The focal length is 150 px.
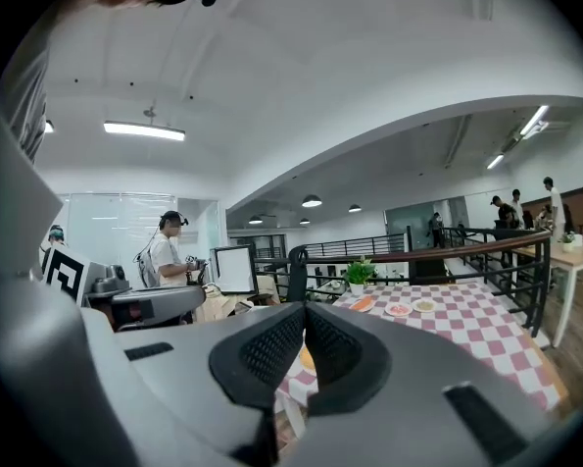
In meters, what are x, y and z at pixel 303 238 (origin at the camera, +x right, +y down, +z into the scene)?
(0.612, 0.283, 7.689)

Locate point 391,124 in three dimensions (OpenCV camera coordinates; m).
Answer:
(0.880, -0.993, 0.975)

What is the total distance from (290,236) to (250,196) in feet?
16.433

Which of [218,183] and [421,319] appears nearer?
[421,319]

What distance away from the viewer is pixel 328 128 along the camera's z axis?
1.428 meters

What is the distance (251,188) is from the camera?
2580 mm

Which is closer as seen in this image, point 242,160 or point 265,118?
point 265,118

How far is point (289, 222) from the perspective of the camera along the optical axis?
7159 mm

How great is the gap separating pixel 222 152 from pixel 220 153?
0.065 meters

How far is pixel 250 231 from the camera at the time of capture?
6336 millimetres

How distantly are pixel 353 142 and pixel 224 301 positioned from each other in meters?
2.020

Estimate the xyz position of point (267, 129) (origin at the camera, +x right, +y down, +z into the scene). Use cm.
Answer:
(-43.0, -178.9, 223.3)

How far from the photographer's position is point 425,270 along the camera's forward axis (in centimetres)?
98.8

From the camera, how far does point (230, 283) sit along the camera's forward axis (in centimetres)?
129.2

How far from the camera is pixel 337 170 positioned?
14.358 ft

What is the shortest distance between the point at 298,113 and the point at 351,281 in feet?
7.215

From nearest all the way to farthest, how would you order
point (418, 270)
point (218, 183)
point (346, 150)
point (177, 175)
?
point (418, 270)
point (346, 150)
point (177, 175)
point (218, 183)

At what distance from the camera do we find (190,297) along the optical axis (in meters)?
0.140

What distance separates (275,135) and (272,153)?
304 mm

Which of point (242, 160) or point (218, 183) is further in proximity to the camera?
point (218, 183)

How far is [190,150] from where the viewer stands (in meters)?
2.741

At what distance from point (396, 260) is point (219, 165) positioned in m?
3.879

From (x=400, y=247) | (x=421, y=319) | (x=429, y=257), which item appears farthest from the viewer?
(x=400, y=247)
